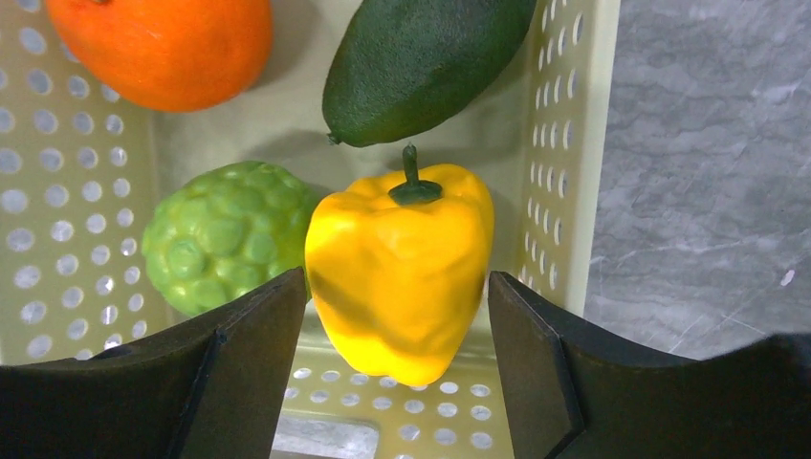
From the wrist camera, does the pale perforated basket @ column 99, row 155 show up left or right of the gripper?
left

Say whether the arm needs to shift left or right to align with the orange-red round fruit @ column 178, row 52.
left

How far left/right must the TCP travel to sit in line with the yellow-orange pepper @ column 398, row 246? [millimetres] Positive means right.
1

